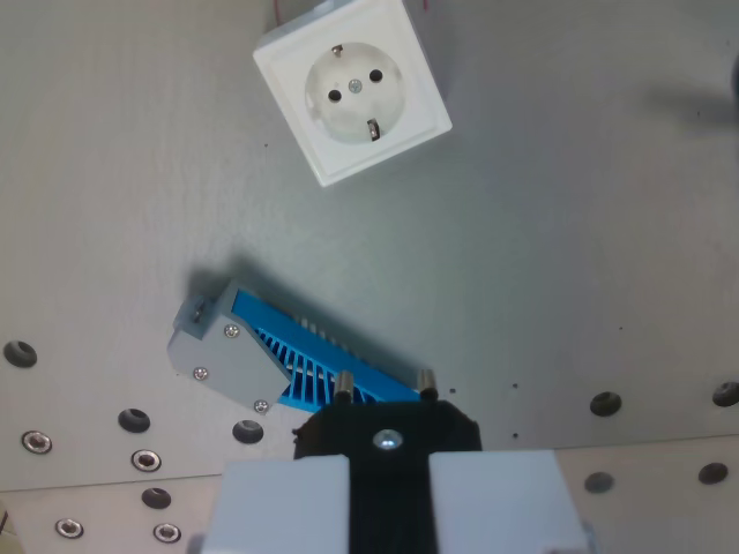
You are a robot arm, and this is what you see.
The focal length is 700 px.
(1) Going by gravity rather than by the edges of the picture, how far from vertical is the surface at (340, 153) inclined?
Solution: ~88 degrees
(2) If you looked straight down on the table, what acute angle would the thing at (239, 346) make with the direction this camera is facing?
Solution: ~54 degrees
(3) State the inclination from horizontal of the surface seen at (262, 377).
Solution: ~3 degrees
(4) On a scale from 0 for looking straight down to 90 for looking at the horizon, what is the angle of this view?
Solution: ~26 degrees
